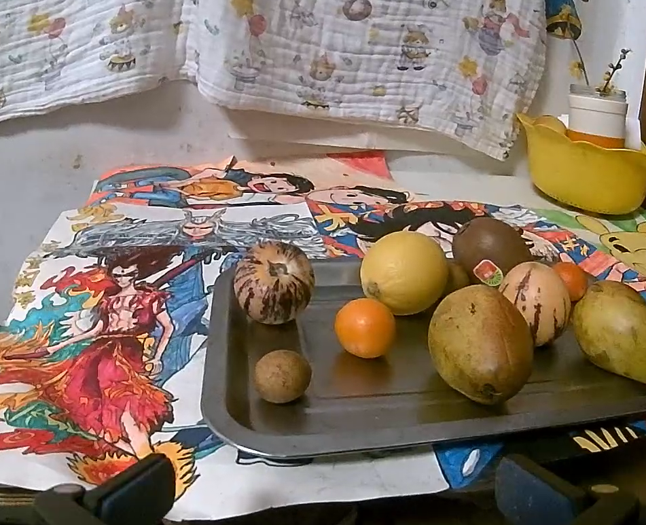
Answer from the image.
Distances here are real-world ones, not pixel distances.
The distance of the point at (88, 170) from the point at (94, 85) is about 12.3 centimetres.
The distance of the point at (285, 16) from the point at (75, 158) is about 32.1 centimetres.
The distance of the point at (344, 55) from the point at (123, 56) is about 26.5 centimetres.
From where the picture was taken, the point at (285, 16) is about 54.9 centimetres away.
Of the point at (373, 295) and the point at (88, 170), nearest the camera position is the point at (373, 295).
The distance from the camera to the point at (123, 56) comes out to 53.0 centimetres.
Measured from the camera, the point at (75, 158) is 60.2 centimetres away.
